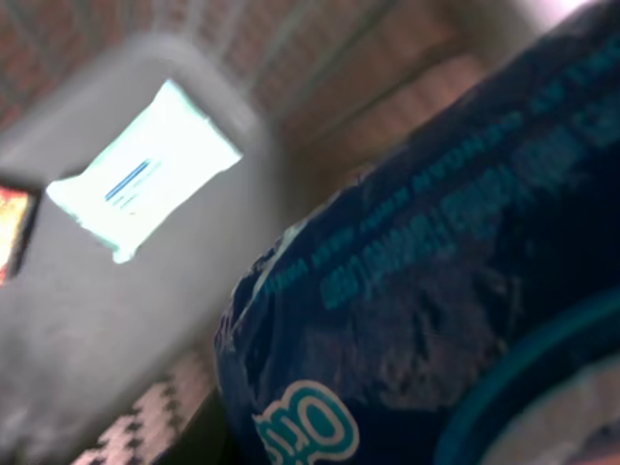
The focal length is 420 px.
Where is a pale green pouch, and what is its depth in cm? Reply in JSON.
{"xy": [169, 150], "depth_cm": 35.6}
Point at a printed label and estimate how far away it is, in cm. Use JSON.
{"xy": [305, 425], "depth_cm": 6.0}
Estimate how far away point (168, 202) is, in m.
0.36
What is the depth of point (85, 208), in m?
0.34
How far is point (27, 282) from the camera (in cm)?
34.0
